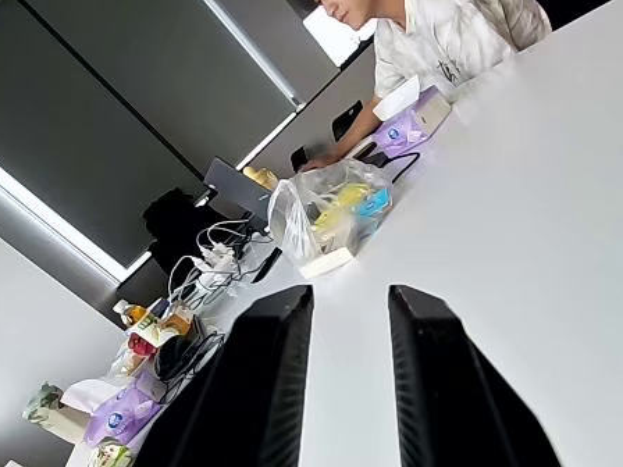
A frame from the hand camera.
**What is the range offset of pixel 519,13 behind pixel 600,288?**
Approx. 25.8 in

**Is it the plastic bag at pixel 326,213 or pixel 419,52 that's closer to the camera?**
The plastic bag at pixel 326,213

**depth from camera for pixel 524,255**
Approx. 12.2 in

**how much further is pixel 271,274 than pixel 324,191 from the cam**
Approx. 7.6 in

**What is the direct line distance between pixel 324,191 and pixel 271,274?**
Approx. 10.3 in

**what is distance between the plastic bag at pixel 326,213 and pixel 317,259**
Approx. 3.1 in

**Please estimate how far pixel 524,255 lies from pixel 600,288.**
Approx. 3.1 in

